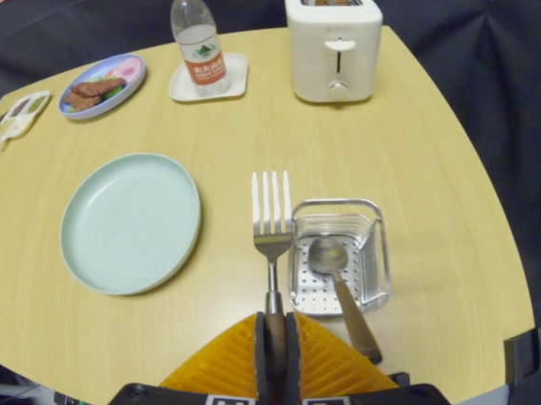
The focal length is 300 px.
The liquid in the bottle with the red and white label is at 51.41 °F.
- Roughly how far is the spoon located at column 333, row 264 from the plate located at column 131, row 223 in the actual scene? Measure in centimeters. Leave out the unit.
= 25.2
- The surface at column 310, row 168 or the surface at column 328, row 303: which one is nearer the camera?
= surface at column 328, row 303
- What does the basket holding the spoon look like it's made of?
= The basket looks like it's made of shiny metal.
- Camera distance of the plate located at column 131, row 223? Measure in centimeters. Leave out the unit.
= 35.8
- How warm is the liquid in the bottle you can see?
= The liquid in the bottle is at 51.41 °F.
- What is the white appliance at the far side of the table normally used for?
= Toasting bread
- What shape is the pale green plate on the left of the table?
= The pale green plate is round.
